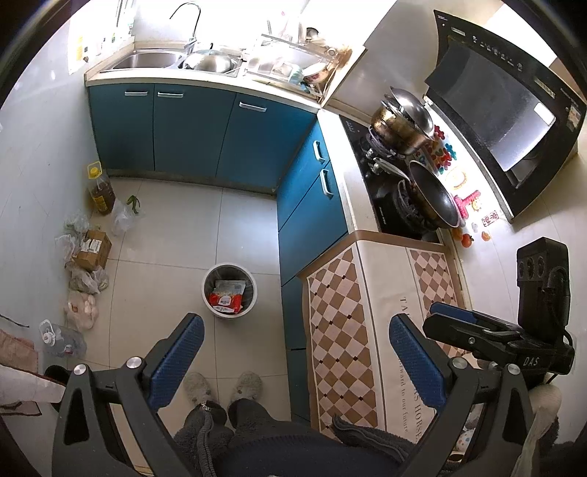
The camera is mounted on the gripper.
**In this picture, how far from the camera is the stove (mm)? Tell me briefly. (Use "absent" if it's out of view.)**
748 mm.

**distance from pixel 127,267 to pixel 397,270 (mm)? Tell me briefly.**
Best guess: 1261 mm.

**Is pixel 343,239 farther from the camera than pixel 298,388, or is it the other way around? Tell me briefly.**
The more distant is pixel 298,388.

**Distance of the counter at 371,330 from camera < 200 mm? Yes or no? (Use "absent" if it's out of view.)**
no

